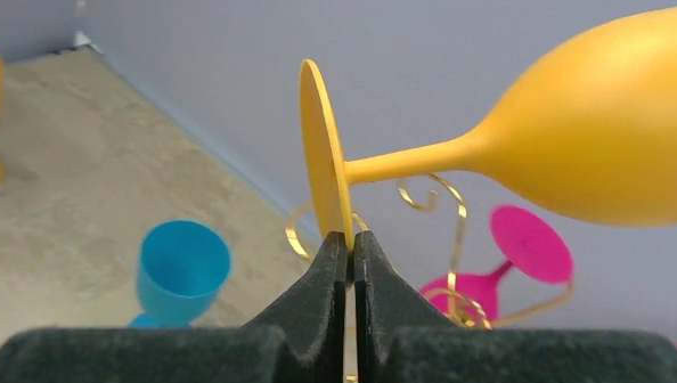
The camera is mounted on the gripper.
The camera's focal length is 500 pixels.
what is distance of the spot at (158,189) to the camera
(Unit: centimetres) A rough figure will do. It's 71 cm away.
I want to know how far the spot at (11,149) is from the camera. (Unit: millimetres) 653 mm.
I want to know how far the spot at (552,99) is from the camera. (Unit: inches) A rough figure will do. The depth is 6 in.
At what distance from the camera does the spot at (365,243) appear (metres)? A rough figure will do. It's 0.13 m away.
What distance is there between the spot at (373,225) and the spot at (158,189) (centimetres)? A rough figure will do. I'd say 31 cm.
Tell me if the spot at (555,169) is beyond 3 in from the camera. yep
